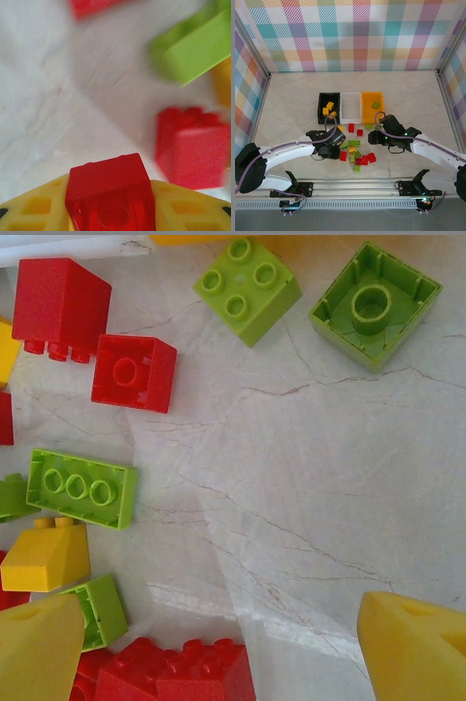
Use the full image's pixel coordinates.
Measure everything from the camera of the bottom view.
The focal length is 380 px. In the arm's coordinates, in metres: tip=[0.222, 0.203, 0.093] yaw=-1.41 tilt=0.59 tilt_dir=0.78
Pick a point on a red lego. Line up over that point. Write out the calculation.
Red lego: at (174, 672)
Spot straight below the gripper: (286, 550)
Error right in the image ≈ -0.044 m
Error up in the image ≈ -0.052 m
Image right, in the arm's axes = (cos(yaw), sin(yaw)) = (cos(-1.41), sin(-1.41)) = (0.160, -0.987)
Image up, in the arm's axes = (-sin(yaw), cos(yaw)) = (0.987, 0.160)
Move = error right × image right + error up × image up = -0.044 × (0.160, -0.987) + (-0.052) × (0.987, 0.160) = (-0.058, 0.035) m
Target = tip + move = (0.222, 0.203) + (-0.058, 0.035) = (0.164, 0.238) m
Length of the move = √((-0.058)² + 0.035²) = 0.068 m
Already lined up (within 0.02 m)? 0.068 ≥ 0.02, so no
